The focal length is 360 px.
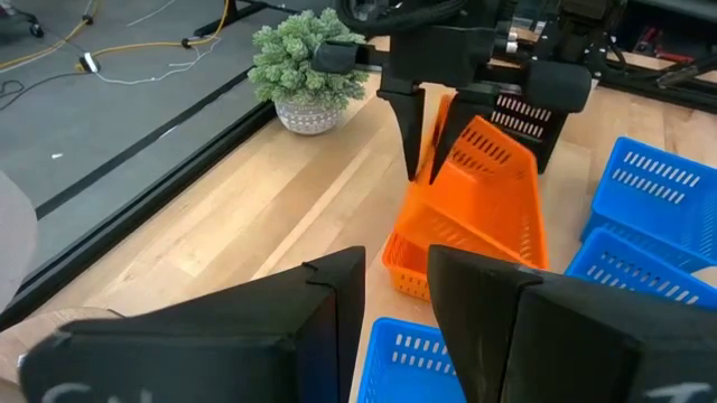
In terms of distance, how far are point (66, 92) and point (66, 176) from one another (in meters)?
0.837

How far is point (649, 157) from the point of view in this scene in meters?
0.450

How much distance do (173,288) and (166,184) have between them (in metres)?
0.144

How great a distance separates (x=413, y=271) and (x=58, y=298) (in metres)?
0.334

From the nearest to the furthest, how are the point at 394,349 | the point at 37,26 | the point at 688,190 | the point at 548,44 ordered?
1. the point at 394,349
2. the point at 688,190
3. the point at 548,44
4. the point at 37,26

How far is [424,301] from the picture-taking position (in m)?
0.355

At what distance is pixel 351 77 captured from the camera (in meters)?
0.478

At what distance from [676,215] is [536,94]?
353 millimetres

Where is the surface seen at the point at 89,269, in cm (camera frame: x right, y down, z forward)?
(-27.4, 6.4, 36.1)

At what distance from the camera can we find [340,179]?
0.473 metres

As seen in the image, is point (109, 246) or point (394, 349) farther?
point (109, 246)

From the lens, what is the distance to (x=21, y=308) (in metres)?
0.321

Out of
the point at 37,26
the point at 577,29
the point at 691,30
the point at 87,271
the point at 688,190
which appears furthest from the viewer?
the point at 37,26

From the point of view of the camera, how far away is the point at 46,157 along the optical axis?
1.787 metres

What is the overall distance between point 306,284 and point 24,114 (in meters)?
2.759

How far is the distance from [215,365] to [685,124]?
80.1 centimetres

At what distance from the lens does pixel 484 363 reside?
7.3 cm

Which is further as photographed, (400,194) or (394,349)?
(400,194)

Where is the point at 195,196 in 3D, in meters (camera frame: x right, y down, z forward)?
(-0.202, -0.011, 0.439)

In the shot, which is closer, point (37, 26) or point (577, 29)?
point (577, 29)

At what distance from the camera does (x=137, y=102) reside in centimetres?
215.3

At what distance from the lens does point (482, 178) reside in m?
0.432

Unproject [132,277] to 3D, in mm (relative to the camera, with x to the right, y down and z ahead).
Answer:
(-228, 71, 358)
